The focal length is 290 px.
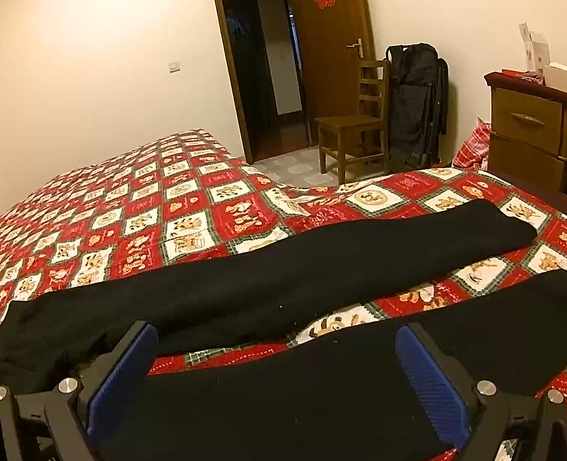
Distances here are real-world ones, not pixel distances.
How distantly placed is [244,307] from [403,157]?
200.5 cm

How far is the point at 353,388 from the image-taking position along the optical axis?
19.7 centimetres

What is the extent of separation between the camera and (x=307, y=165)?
2.553 meters

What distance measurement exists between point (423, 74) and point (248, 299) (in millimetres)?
1955

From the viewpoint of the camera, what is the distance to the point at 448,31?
1.274 meters

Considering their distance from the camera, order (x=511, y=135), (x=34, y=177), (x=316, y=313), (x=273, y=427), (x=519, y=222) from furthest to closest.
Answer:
(x=34, y=177), (x=511, y=135), (x=519, y=222), (x=316, y=313), (x=273, y=427)

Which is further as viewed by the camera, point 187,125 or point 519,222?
point 187,125

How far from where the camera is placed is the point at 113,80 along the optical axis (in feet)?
5.759

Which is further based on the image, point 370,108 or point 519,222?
point 370,108

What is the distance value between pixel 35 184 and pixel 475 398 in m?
2.636

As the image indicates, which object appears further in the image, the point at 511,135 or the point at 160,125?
the point at 160,125

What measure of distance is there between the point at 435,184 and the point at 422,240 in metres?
0.223

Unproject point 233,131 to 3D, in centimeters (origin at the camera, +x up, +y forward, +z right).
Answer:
(89.0, 244.6, -43.8)

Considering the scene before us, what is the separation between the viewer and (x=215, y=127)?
235.6 cm

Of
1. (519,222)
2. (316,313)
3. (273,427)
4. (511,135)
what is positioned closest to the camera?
(273,427)

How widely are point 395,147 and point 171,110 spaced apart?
1812mm

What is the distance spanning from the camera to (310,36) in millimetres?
2557

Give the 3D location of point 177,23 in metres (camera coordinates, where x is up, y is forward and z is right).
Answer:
(1.725, 1.812, -0.858)

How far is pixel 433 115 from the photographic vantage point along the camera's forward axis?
61.10 inches

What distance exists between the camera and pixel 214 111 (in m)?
2.297

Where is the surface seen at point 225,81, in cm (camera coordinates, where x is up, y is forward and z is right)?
(130.2, 223.4, -49.5)

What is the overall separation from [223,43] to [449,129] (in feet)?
6.284

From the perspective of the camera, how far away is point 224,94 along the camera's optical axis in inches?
89.49
